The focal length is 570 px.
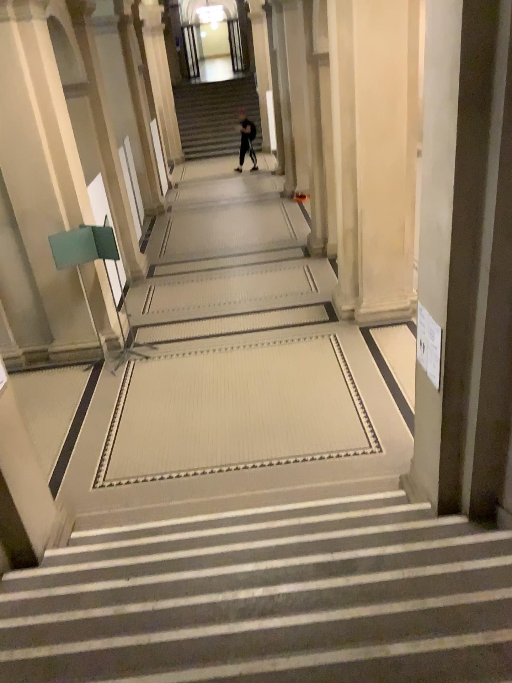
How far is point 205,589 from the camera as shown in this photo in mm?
3314

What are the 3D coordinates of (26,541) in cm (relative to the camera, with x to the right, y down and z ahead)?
(-160, 146, 398)

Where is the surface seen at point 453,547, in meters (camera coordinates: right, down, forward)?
(1.23, 1.31, 3.50)

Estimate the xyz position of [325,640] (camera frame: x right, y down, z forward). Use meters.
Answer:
(0.33, 1.42, 2.63)

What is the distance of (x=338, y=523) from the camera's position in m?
4.17

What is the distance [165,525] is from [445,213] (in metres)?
3.13

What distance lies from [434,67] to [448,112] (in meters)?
0.24

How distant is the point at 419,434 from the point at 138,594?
7.07 feet

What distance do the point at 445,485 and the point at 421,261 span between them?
156 centimetres

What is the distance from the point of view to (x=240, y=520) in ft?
14.7

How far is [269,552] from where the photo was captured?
3.75m

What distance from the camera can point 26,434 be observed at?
4.19m

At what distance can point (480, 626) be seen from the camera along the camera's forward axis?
262 centimetres

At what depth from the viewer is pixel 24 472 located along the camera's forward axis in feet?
12.9

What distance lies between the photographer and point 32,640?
2941 millimetres

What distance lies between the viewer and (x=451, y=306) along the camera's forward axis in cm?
342
